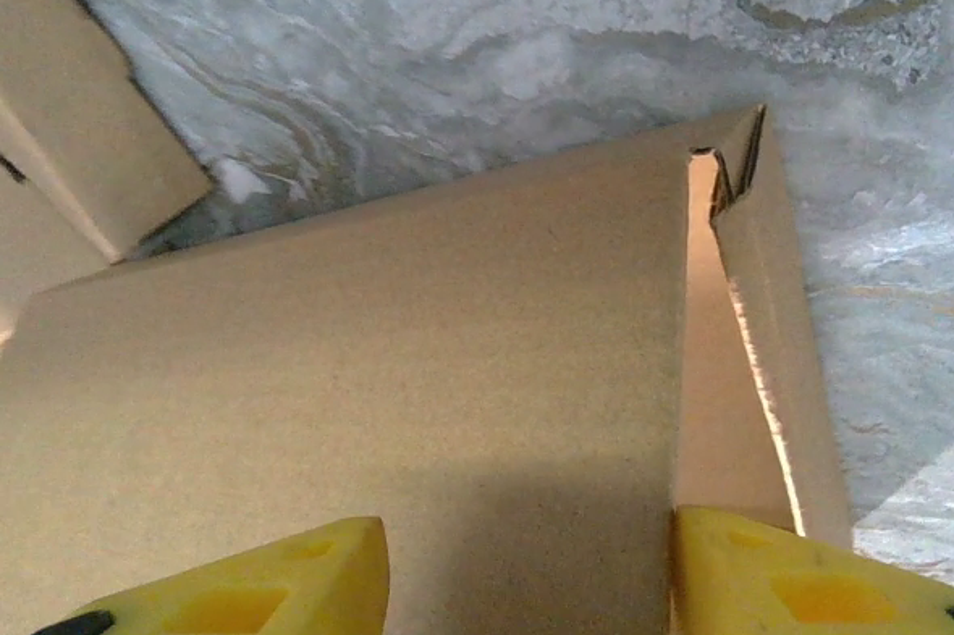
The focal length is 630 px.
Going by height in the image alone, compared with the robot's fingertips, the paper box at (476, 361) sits higher.
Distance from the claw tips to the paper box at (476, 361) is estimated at 3.9 centimetres.
